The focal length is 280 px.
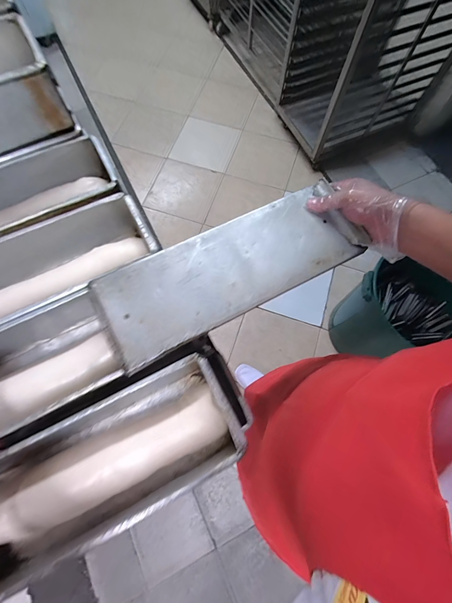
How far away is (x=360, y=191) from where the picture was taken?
0.39 metres

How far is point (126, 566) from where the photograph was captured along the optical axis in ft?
3.85

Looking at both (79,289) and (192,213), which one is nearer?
(79,289)

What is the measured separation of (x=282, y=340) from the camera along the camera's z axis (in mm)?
1505

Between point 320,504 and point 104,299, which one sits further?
point 104,299

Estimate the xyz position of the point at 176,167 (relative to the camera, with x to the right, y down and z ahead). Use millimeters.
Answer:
(-344, -930, 1978)

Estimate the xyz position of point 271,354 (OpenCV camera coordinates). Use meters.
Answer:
(0.238, 0.277, 1.481)

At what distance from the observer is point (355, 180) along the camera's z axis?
0.40 meters

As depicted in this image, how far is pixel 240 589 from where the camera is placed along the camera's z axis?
1181 mm

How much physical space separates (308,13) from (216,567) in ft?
9.57

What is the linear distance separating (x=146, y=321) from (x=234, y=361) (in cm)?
111.3

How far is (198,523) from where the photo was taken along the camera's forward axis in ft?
4.04

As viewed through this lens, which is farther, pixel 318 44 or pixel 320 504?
pixel 318 44

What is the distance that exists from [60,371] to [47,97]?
0.41 metres

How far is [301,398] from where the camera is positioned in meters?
0.41

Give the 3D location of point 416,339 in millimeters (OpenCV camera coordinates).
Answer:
(736, 147, 1103)

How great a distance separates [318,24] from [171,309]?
2.36m

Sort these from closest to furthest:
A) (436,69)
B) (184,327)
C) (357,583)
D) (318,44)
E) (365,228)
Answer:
(357,583)
(184,327)
(365,228)
(436,69)
(318,44)

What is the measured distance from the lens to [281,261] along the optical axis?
40.0cm

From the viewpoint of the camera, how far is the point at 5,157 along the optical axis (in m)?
0.48

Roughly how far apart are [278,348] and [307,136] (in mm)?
1450

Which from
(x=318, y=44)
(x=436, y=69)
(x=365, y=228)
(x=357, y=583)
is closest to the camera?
(x=357, y=583)

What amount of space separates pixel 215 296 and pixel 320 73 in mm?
2356
